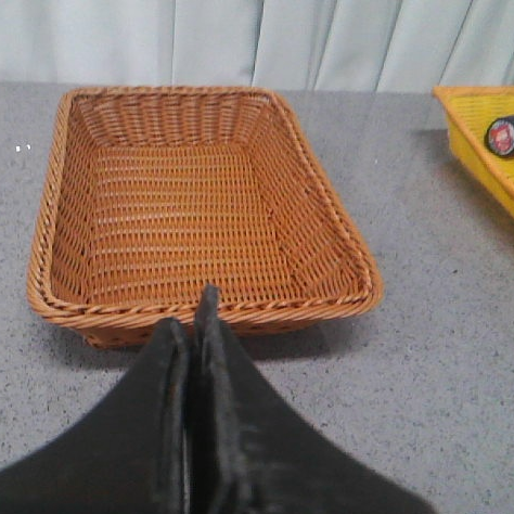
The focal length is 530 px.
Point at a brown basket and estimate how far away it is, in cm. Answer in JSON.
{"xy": [196, 206], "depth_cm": 51.7}
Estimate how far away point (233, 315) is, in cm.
34.0
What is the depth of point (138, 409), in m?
0.080
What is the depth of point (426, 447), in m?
0.351
